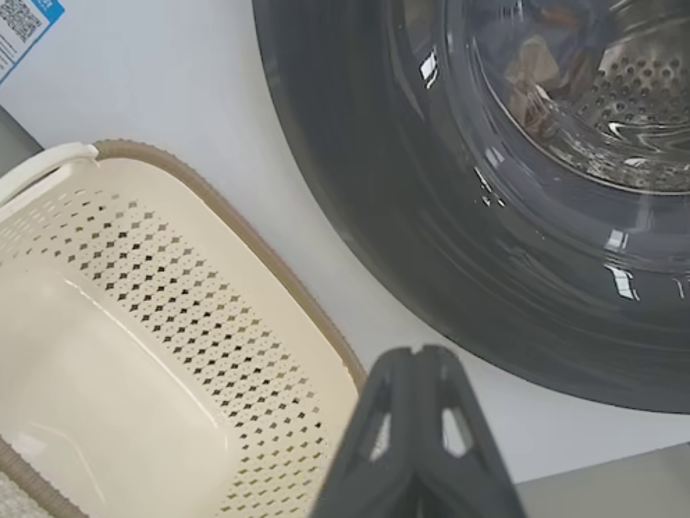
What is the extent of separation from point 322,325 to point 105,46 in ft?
0.787

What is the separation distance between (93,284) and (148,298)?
0.131ft

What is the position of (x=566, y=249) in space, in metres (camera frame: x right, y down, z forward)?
(0.138, -0.005, 0.416)

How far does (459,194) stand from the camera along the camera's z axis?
40.4 centimetres

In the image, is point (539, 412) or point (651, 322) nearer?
point (651, 322)

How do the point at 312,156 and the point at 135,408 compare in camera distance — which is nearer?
the point at 312,156

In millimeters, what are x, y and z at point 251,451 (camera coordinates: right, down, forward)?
(-73, 154, 563)

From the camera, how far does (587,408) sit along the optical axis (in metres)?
0.505

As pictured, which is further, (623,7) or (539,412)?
(539,412)

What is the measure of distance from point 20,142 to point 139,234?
127 mm

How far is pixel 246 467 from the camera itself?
0.556 metres

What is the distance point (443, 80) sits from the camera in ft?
1.294

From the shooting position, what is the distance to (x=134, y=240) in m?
0.517

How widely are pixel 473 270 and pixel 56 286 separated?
1.022 feet

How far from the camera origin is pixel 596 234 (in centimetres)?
42.4

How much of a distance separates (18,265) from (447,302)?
30.4 centimetres

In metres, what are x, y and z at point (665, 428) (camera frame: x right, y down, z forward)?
(0.241, 0.129, 0.494)

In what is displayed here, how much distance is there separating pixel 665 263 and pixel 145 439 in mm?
396

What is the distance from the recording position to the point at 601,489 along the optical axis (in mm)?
1021

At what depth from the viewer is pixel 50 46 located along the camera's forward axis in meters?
0.479

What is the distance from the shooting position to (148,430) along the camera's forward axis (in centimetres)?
54.7
